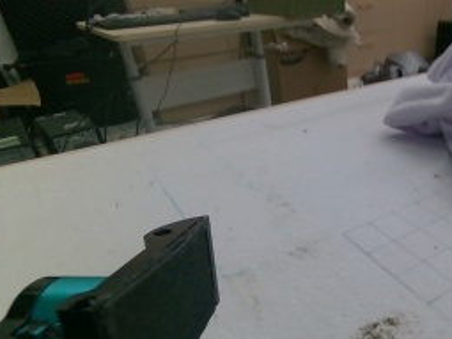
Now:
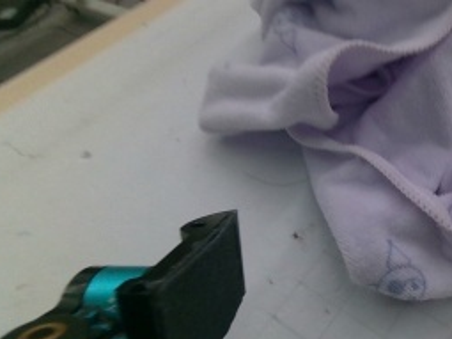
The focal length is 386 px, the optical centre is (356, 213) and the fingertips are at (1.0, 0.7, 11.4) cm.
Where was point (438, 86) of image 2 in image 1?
out of view
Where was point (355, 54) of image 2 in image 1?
out of view
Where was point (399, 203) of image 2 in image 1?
out of view
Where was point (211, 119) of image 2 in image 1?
[394, 114]
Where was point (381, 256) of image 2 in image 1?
out of view
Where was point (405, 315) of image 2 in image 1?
out of view
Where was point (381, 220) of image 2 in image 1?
out of view
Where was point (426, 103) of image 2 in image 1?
out of view
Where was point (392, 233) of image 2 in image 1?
out of view
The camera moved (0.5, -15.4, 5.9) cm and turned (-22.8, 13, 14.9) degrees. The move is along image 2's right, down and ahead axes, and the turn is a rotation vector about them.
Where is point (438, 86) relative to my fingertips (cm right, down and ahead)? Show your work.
In image 1: out of view, so can't triangulate
Depth by eye ≈ 17.9 cm
Right of the camera = (x - centre x) · depth / focal length = (438 - 356) · 17.9 / 386 = 3.8 cm
Down from the camera = (y - centre y) · depth / focal length = (86 - 213) · 17.9 / 386 = -5.9 cm
Offset = (right, down, depth) - fingertips = (3.8, -5.9, 17.9) - (1.0, 0.7, 11.4) = (2.8, -6.6, 6.5) cm
Would the fingertips close on that exact spot? no
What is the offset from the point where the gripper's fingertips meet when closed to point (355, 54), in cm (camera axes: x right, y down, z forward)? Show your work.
In image 1: out of view, so can't triangulate
Depth by eye ≈ 16.8 cm
Right of the camera = (x - centre x) · depth / focal length = (355 - 356) · 16.8 / 386 = 0.0 cm
Down from the camera = (y - centre y) · depth / focal length = (54 - 213) · 16.8 / 386 = -6.9 cm
Offset = (right, down, depth) - fingertips = (0.0, -6.9, 16.8) - (1.0, 0.7, 11.4) = (-1.0, -7.6, 5.4) cm
Would the fingertips close on that exact spot? no
